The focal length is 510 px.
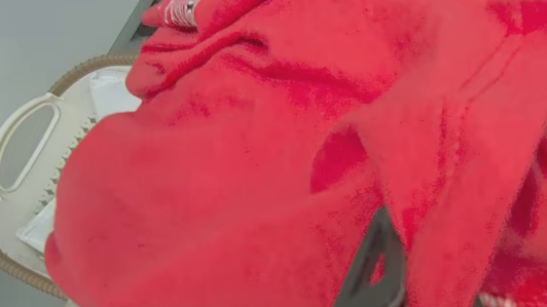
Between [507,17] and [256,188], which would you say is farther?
[256,188]

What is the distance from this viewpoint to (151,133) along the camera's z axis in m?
0.21

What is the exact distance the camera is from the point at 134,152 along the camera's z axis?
0.679 ft

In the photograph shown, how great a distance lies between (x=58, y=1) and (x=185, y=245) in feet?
1.61

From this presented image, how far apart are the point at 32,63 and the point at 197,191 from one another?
451mm

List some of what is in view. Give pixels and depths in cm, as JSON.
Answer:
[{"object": "red garment", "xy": [269, 181], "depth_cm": 16.7}, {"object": "pale basket", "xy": [15, 148], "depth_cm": 51.7}]

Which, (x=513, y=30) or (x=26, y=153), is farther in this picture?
(x=26, y=153)

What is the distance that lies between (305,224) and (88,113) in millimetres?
421

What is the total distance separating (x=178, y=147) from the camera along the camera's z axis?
0.19m

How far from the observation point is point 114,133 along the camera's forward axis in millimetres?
223

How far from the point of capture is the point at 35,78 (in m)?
0.57

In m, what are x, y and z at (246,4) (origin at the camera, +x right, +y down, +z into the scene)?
(-0.009, -0.058, 0.207)

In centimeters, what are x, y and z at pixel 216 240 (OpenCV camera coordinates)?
(-1.7, 2.7, 15.7)

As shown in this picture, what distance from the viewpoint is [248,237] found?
15.0cm

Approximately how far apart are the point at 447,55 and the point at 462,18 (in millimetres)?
18

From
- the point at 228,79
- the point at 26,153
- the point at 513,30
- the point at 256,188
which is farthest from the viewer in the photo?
the point at 26,153

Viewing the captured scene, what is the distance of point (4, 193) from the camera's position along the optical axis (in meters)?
0.49

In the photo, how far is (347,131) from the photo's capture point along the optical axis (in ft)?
0.47
